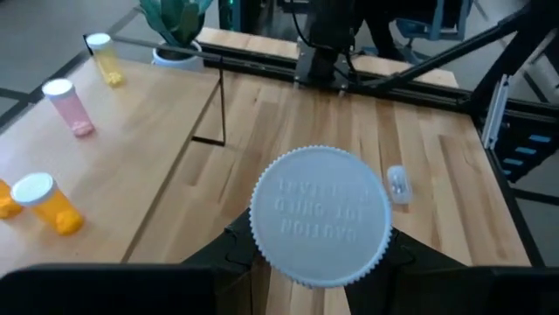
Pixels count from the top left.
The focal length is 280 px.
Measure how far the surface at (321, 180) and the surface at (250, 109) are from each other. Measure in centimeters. 55.7cm
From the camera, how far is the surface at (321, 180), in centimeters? 6.5cm
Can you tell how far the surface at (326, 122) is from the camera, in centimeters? 60.4cm
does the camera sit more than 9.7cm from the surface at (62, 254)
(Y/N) Y
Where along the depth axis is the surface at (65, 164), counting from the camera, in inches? 11.6in
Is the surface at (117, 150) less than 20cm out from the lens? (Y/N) N
